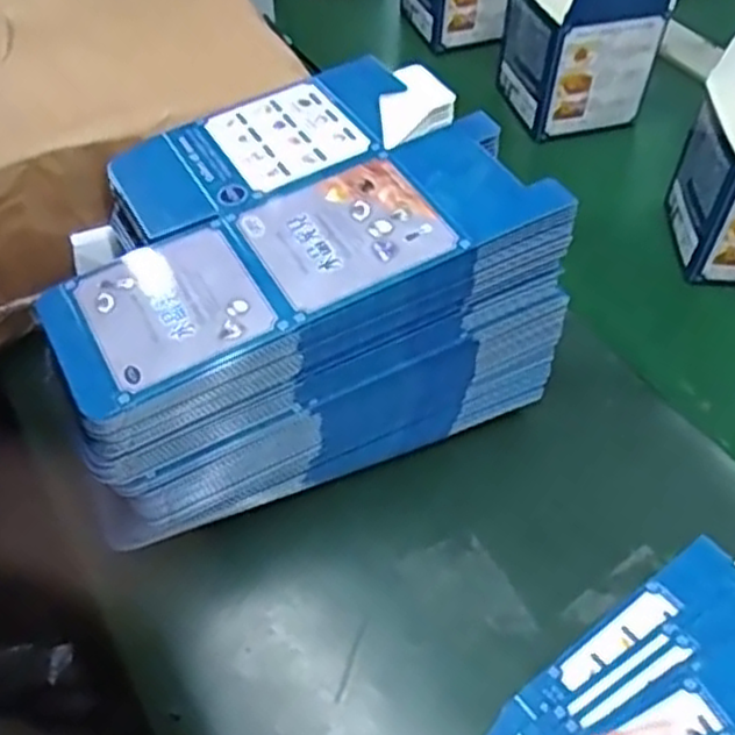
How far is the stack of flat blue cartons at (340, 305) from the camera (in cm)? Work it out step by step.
Opposite edges: (62, 380), (573, 195)
Real span ~ 28.6 cm
Apparent span = sqrt((573 - 62)**2 + (380 - 195)**2) = 543 px
Focal length ~ 840 px
Depth = focal length * real span / apparent span = 840 * 28.6 / 543 = 44.2 cm
